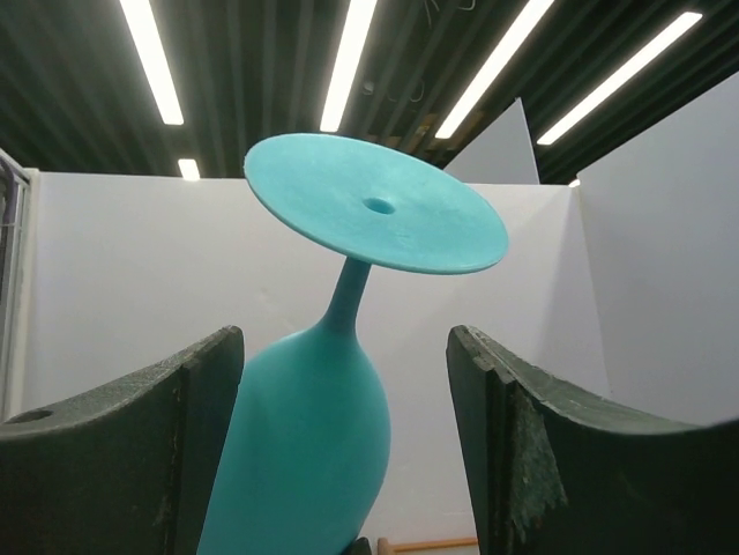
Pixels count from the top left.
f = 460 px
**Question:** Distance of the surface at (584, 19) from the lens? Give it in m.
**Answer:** 2.08 metres

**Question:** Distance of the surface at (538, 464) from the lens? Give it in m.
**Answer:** 0.08 metres

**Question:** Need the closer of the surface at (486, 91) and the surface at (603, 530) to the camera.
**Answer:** the surface at (603, 530)

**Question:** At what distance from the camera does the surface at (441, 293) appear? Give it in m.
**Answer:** 0.86 metres

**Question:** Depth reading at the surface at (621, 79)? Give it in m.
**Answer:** 2.36 metres

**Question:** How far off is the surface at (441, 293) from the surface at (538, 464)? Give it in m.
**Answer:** 0.79 metres

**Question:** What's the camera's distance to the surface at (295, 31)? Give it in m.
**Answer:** 2.05 metres

